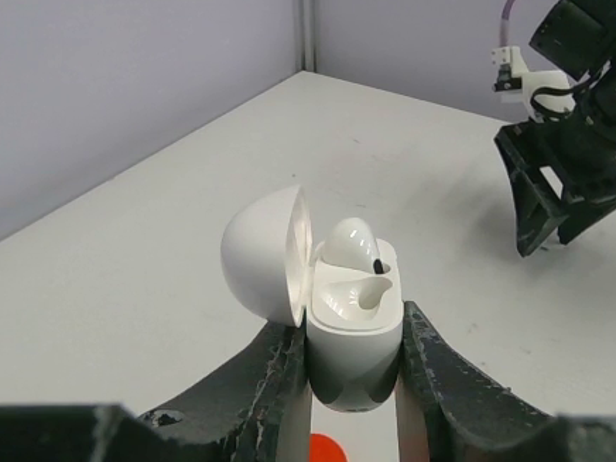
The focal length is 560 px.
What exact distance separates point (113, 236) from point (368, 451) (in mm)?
355

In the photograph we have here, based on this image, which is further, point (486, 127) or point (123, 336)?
point (486, 127)

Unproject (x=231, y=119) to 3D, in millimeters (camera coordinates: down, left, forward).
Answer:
(-158, 108, 805)

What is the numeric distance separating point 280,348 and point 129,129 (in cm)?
66.6

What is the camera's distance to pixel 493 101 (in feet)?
2.688

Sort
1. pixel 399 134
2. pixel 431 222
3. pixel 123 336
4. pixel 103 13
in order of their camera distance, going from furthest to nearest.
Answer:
1. pixel 399 134
2. pixel 103 13
3. pixel 431 222
4. pixel 123 336

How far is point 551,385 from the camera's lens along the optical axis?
422 mm

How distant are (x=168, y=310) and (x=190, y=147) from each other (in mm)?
298

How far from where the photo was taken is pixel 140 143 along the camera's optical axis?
0.740m

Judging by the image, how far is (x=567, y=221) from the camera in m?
0.528

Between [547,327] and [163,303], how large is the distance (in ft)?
1.133

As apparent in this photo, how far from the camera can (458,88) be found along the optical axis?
84.4cm

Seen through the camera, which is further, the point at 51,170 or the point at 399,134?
the point at 399,134

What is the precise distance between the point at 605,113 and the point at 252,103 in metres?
0.534

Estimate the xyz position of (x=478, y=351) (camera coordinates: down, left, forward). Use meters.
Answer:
(0.101, -0.143, 0.453)

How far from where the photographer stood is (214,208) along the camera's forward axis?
2.068 feet

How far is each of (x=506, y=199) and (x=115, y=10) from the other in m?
0.495

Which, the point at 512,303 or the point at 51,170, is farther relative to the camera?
the point at 51,170

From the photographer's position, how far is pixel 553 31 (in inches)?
16.56

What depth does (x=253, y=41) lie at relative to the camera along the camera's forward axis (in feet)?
2.802

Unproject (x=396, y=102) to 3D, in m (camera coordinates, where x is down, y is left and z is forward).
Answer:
(-0.195, -0.135, 0.838)

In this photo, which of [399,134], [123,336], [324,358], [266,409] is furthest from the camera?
[399,134]

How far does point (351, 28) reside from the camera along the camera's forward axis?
0.904 m
